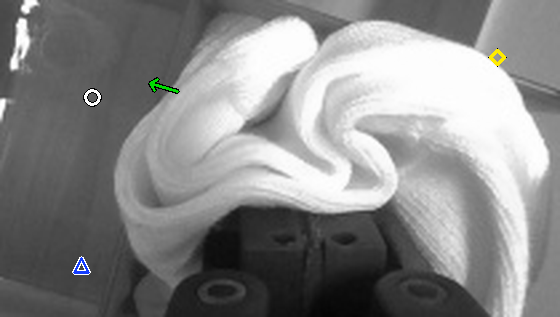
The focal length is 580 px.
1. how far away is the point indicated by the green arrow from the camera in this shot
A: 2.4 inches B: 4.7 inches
B
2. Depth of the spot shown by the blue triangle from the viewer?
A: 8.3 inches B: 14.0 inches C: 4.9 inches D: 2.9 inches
C
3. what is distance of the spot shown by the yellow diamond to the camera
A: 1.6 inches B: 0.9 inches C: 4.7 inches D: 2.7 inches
C
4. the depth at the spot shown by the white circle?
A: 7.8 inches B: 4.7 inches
B
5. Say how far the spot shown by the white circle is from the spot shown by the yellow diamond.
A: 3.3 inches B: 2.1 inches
A
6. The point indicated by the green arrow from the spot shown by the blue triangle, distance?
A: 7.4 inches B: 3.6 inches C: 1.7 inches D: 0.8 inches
C
